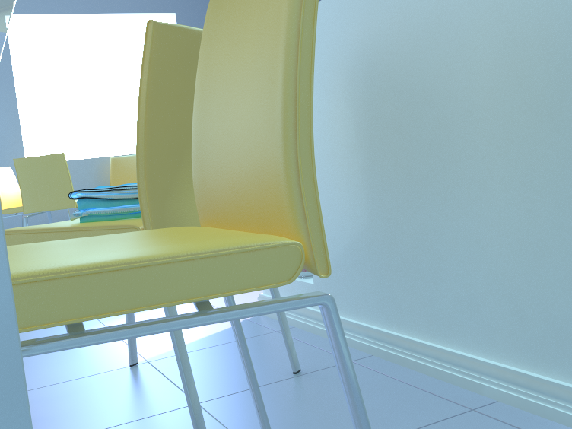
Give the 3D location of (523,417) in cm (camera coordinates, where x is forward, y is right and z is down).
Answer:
(107, 38, 32)

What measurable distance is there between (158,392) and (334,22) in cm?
88

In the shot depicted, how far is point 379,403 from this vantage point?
1.21m

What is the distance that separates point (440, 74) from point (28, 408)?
0.96m

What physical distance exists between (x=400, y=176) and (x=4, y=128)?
506 cm

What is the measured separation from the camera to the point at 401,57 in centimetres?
128

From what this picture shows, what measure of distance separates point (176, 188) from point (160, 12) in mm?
5429

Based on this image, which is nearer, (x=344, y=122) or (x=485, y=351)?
(x=485, y=351)

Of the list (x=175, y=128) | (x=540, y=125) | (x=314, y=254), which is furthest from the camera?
(x=175, y=128)

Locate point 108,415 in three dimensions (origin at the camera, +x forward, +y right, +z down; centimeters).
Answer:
(132, -34, 39)

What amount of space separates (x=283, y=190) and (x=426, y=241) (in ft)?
2.29

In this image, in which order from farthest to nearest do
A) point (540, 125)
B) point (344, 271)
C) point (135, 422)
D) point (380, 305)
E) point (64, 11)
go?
point (64, 11), point (344, 271), point (380, 305), point (135, 422), point (540, 125)

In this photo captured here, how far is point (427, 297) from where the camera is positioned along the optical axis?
1309mm

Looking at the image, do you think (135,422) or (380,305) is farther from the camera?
(380,305)

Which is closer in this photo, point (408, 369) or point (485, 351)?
point (485, 351)

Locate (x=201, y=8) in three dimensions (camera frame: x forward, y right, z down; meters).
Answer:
(6.37, -0.80, -1.95)

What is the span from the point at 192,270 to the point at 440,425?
0.66m

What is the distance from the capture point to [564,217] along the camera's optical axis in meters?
0.98

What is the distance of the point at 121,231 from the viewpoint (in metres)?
1.15

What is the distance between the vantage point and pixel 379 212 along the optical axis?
142cm

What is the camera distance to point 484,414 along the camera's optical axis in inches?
43.4

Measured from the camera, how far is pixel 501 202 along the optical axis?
1092 millimetres

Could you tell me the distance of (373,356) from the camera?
1.49 meters
